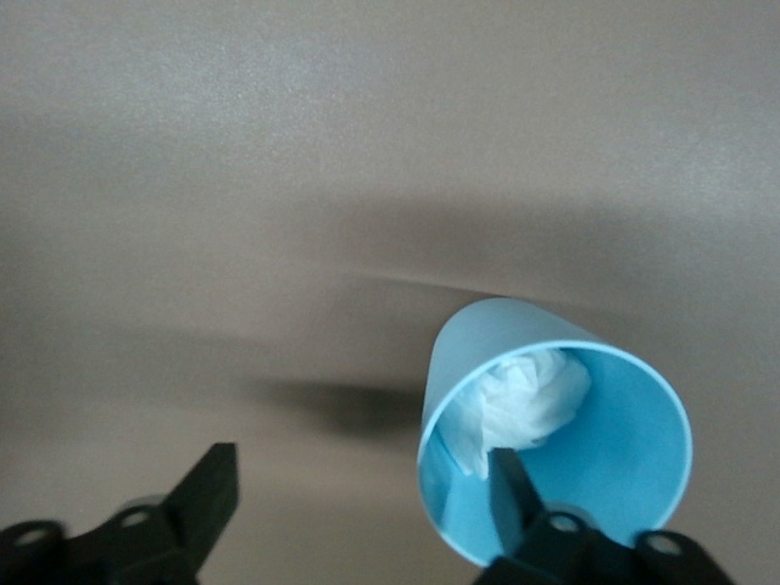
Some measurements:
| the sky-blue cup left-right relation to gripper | right |
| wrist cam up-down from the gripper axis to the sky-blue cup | up by 0.7cm |
